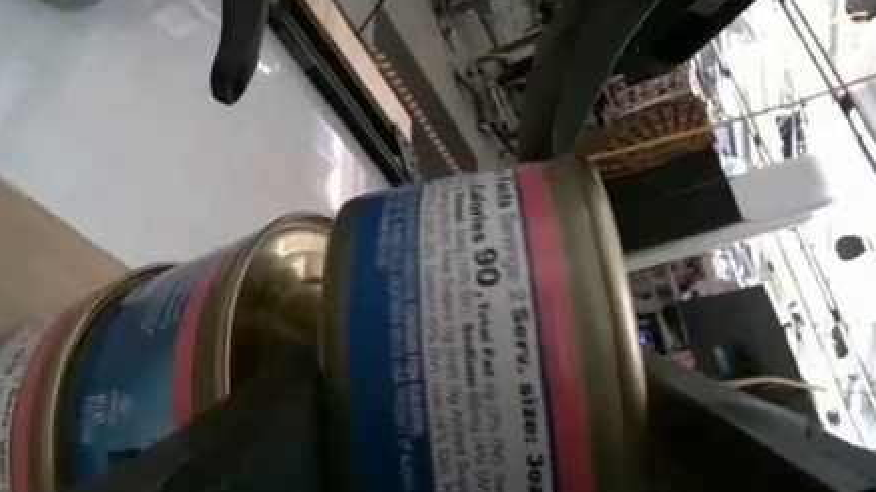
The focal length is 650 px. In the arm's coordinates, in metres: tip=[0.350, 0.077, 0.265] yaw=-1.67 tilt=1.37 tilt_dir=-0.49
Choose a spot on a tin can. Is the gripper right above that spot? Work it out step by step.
Tin can: pixel (487, 376)
Spot straight below the gripper: left of the picture
Offset right in the picture ≈ -0.014 m (measured in the arm's xy plane; from this camera angle, the point appears right of the landing spot)
Offset up in the picture ≈ -0.010 m
Picture right, in the arm's axes = (cos(yaw), sin(yaw)) = (cos(-1.67), sin(-1.67)) = (-0.099, -0.995)
Picture up, in the arm's axes = (-sin(yaw), cos(yaw)) = (0.995, -0.099)
Move = offset right · picture right + offset up · picture up = -0.014 · (-0.099, -0.995) + (-0.010) · (0.995, -0.099) = (-0.009, 0.015) m
Target = tip + move = (0.350, 0.077) + (-0.009, 0.015) = (0.341, 0.092) m
Length of the move = √((-0.009)² + 0.015²) = 0.017 m
Lined up (within 0.02 m)? 0.017 < 0.02, so yes
